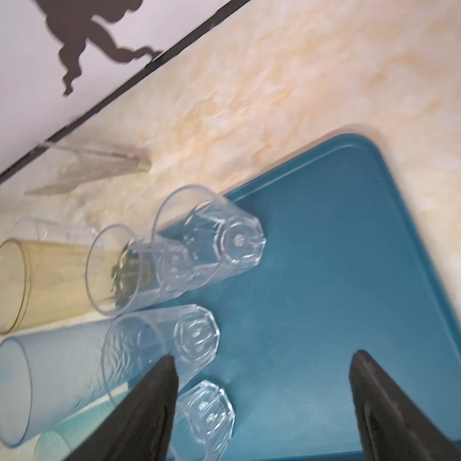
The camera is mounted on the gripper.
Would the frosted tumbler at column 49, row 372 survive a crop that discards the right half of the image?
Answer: yes
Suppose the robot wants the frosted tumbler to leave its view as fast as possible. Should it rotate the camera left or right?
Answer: right
